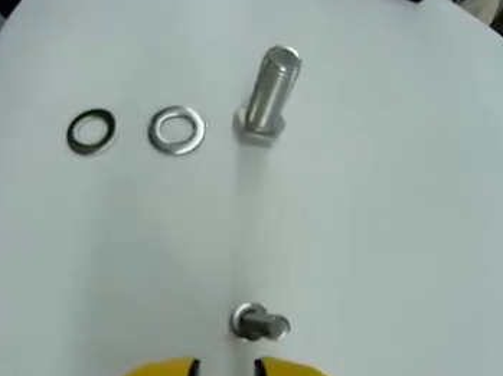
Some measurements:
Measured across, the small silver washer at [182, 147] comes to 0.035 m.
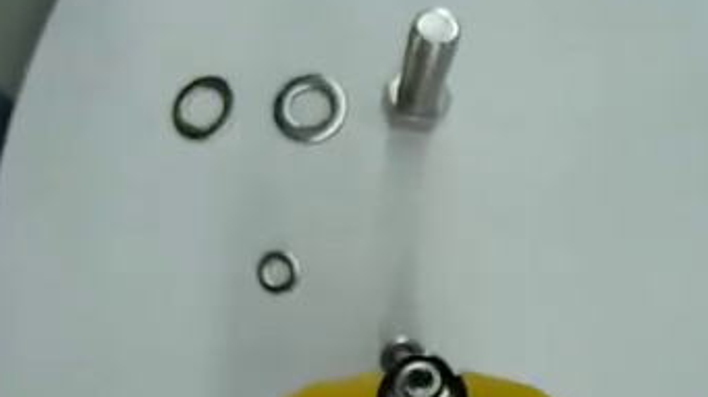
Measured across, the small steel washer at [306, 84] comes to 0.035 m.
